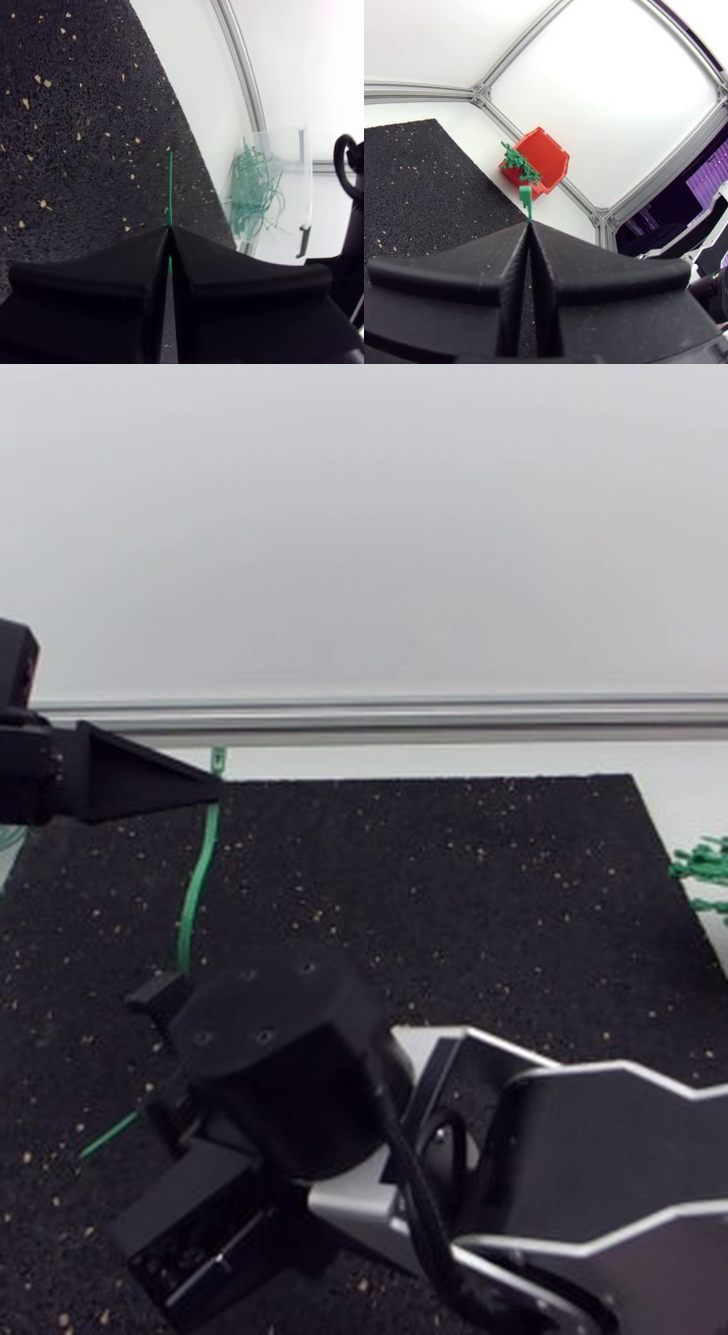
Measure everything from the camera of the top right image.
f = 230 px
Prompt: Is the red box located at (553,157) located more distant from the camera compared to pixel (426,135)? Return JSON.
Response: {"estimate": true}

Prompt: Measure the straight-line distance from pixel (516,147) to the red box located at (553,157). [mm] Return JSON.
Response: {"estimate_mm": 217}

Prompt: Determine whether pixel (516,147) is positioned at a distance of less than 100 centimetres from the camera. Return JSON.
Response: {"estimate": true}

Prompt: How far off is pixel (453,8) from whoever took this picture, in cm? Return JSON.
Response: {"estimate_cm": 37.9}

